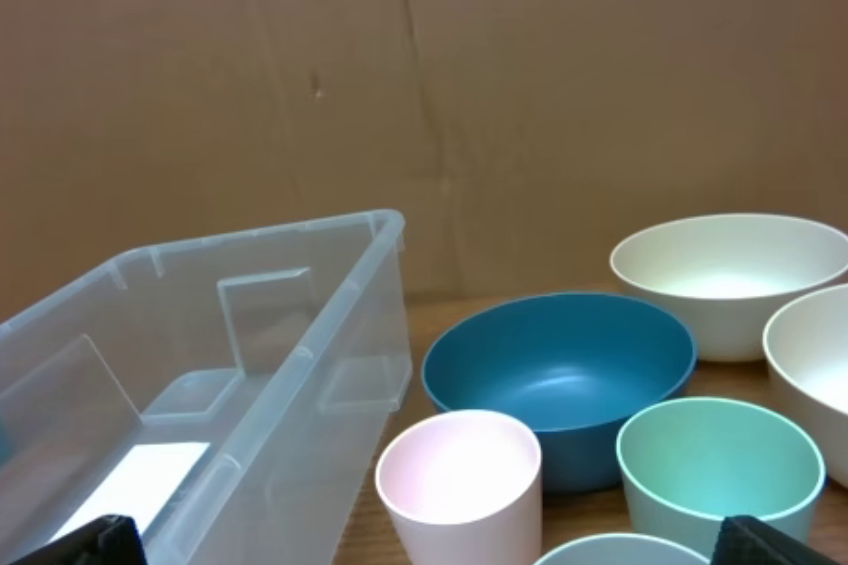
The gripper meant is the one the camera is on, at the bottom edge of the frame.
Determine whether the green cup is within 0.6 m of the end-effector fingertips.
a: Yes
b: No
a

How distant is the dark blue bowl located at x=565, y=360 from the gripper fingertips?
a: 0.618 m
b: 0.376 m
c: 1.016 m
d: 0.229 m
b

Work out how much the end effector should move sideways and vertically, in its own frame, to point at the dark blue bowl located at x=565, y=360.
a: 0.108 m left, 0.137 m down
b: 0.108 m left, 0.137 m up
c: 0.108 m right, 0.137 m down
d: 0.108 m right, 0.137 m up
c

